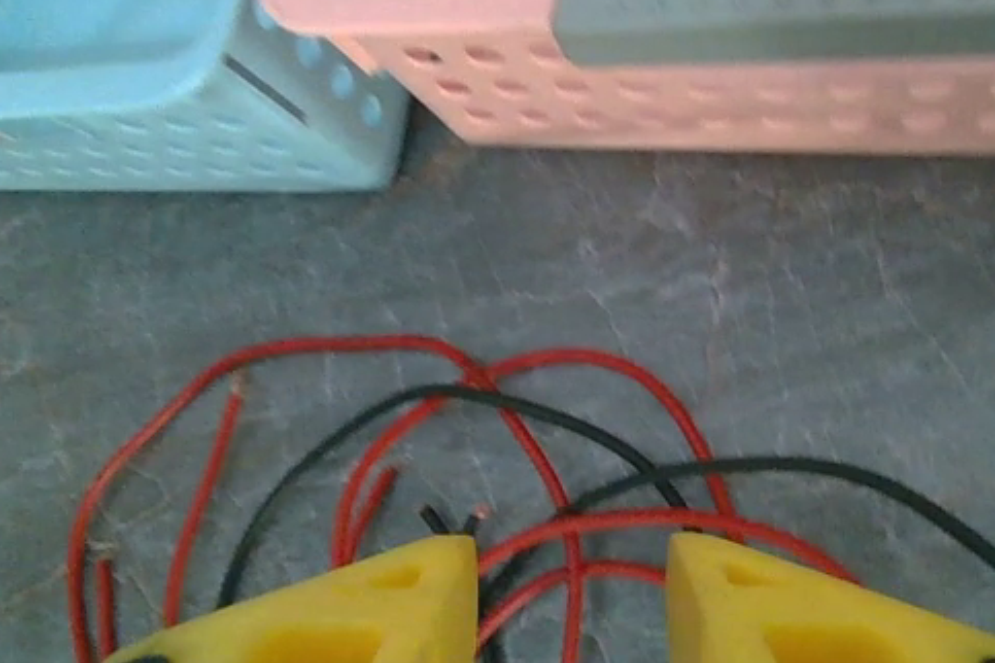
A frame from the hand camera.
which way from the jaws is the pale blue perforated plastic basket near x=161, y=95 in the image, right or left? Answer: left
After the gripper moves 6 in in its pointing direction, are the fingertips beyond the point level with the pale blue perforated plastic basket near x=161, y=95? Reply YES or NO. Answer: YES
